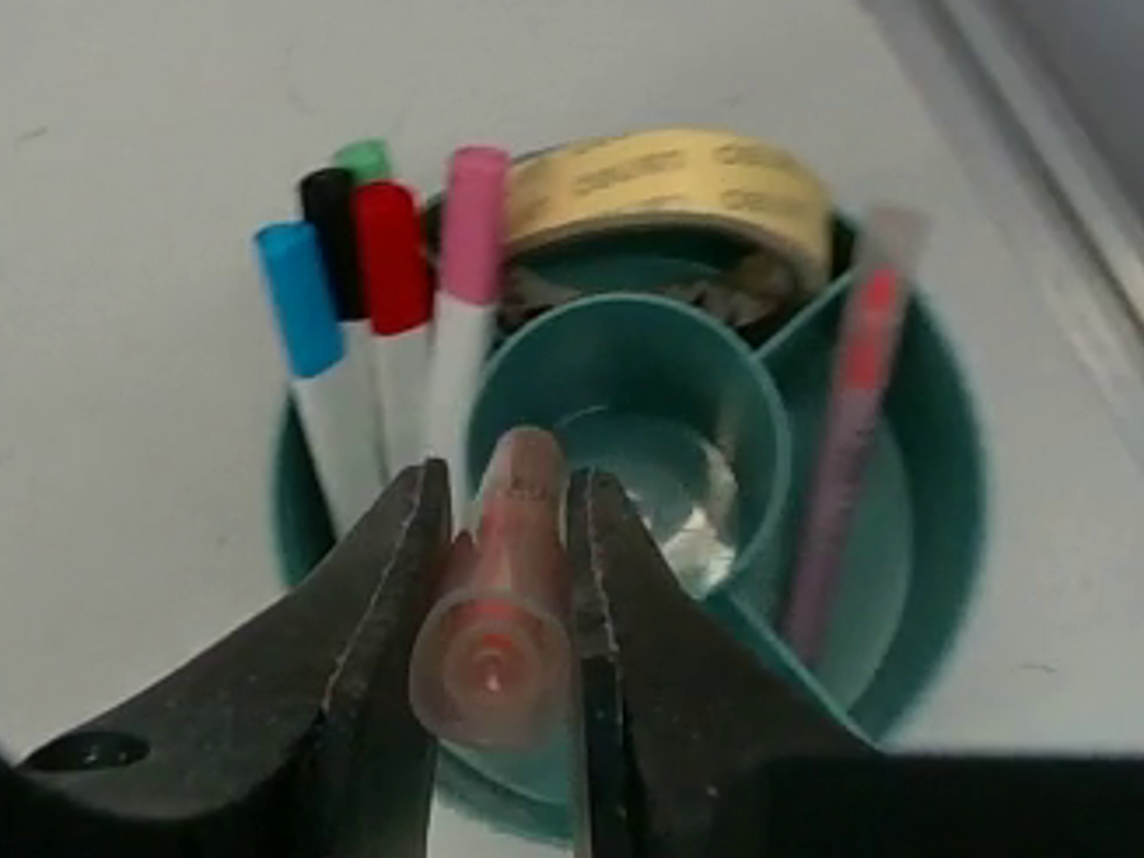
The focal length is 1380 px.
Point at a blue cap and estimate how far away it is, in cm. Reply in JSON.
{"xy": [292, 260], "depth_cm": 26.6}
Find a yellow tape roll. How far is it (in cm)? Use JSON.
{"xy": [673, 176], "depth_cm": 26.5}
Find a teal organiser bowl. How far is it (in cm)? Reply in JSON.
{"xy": [921, 516], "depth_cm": 30.5}
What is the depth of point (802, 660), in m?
0.29
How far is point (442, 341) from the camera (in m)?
0.28
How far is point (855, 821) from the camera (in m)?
0.03
